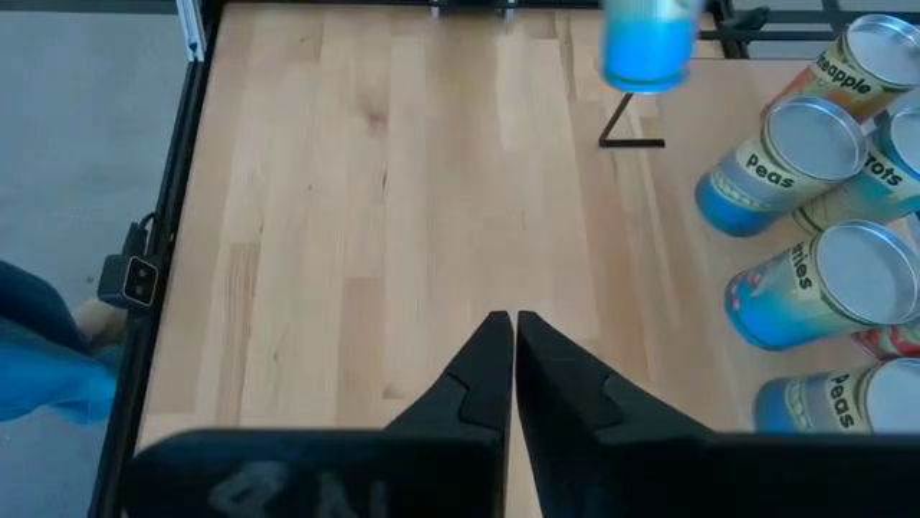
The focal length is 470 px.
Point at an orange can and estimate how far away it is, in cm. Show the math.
Location: (864, 72)
Endpoints: (822, 54), (878, 112)
Apparent span = sqrt((878 - 822)^2 + (112 - 54)^2) = 81 px
Actual span: about 6.2 cm
Depth = focal length * actual span / apparent span = 470 * 6.2 / 81 = 36.0 cm
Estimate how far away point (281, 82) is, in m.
0.608
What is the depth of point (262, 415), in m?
0.462
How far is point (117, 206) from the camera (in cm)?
142.5
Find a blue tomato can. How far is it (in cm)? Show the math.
Location: (650, 26)
Endpoints: (603, 46), (692, 46)
Apparent span = 692 - 603 = 89 px
Actual span: about 6.1 cm
Depth = focal length * actual span / apparent span = 470 * 6.1 / 89 = 32.2 cm
